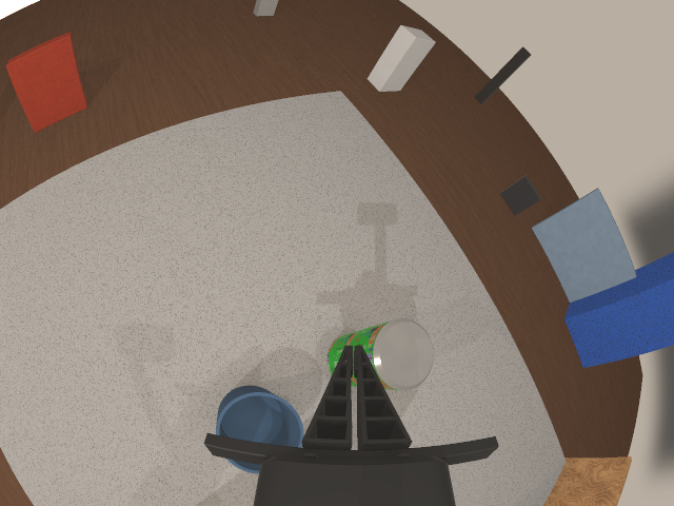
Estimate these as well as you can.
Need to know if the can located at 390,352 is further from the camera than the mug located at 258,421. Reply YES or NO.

NO

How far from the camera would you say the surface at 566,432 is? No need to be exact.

about 54 in

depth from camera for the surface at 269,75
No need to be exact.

about 59 in

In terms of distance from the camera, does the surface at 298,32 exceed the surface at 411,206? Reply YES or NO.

YES

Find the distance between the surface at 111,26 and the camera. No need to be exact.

about 47 in

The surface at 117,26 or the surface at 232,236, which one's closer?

the surface at 232,236

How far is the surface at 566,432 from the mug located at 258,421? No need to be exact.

about 97 in

